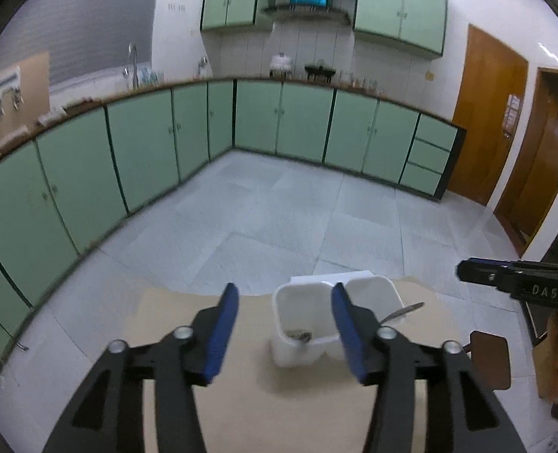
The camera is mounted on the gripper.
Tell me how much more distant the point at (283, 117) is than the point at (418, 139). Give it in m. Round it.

0.3

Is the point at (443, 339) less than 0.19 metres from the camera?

nope

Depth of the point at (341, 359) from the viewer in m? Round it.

0.3

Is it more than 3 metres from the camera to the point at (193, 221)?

nope

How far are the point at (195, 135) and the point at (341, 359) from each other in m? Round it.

1.8

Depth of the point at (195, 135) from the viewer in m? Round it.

1.7

